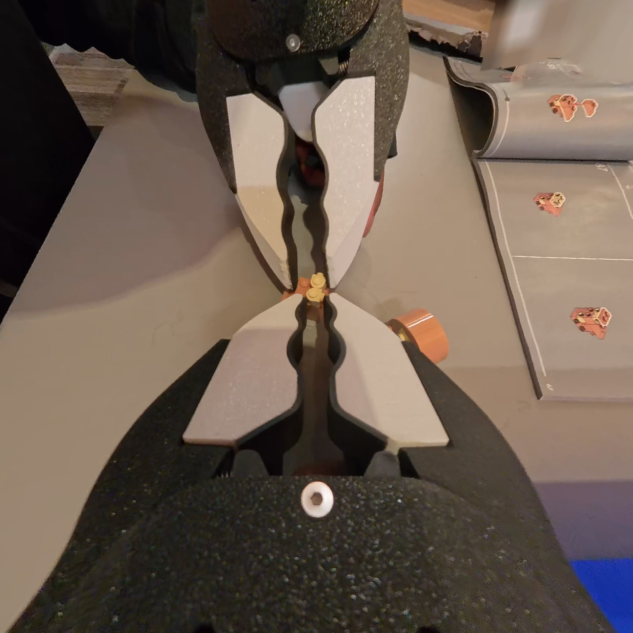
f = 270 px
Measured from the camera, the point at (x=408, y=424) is 68 mm away.
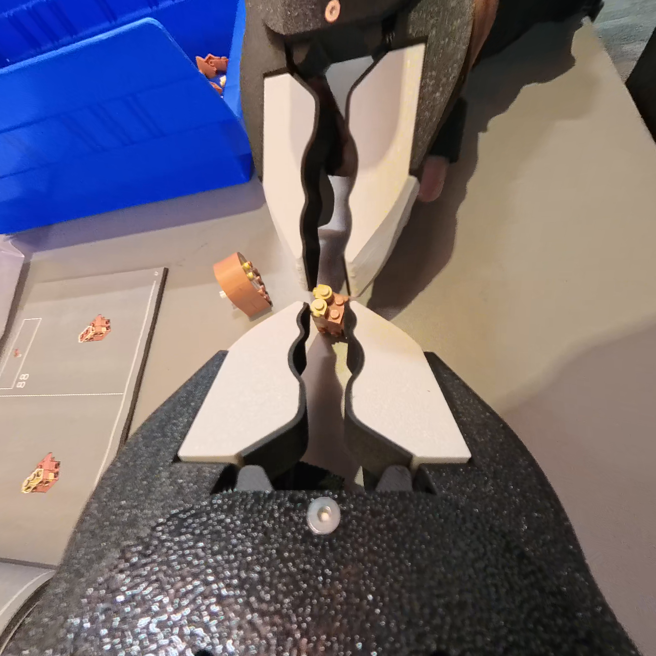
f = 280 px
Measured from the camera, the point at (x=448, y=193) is 184 mm away.
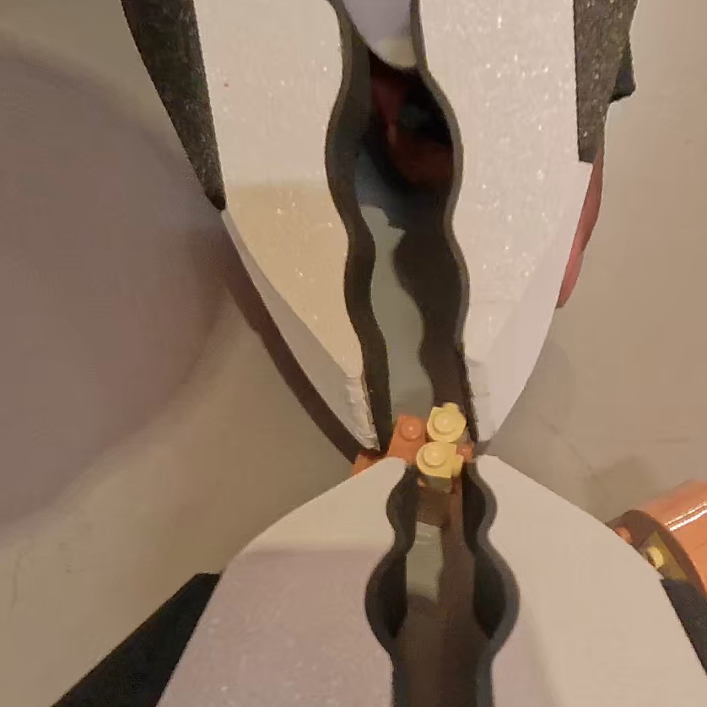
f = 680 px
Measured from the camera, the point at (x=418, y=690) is 139 mm away.
